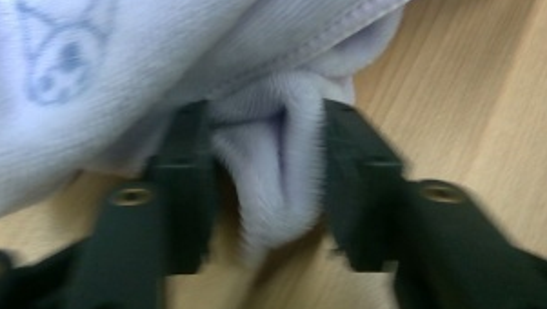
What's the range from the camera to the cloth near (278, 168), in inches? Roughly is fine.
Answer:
around 4 inches
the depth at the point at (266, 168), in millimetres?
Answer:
around 94 millimetres
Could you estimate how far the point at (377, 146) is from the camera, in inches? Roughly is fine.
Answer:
around 3 inches
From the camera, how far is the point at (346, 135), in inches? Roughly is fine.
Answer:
around 3 inches
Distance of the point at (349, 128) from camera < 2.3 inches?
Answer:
no
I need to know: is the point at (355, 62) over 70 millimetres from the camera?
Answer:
yes
